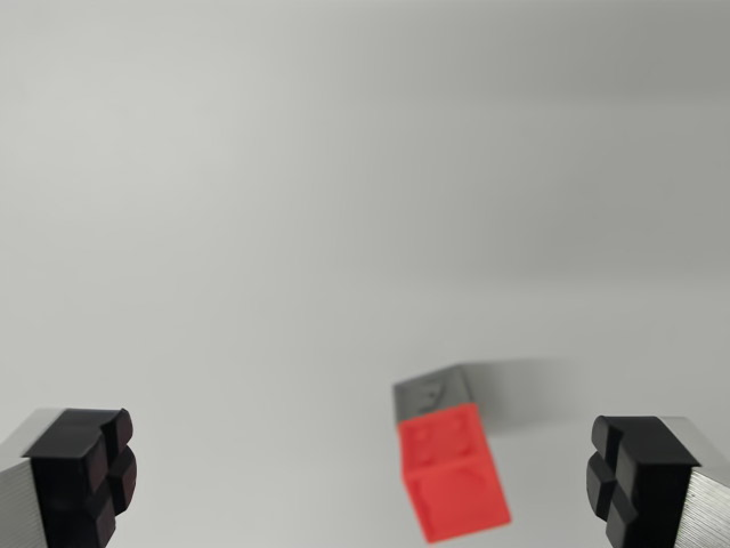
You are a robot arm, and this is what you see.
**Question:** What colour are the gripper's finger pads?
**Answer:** The finger pads are black.

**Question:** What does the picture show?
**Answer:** Two small blocks, one red and one grey, sit close together on a plain pale surface between the open jaws of a gripper.

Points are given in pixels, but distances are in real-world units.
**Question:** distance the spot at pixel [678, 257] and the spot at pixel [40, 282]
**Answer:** 45.0 centimeters

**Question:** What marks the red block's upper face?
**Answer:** Small round bumps

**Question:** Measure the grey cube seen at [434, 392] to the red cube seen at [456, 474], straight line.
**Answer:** 8.3 centimeters

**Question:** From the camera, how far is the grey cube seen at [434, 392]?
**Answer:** 41.9 centimeters

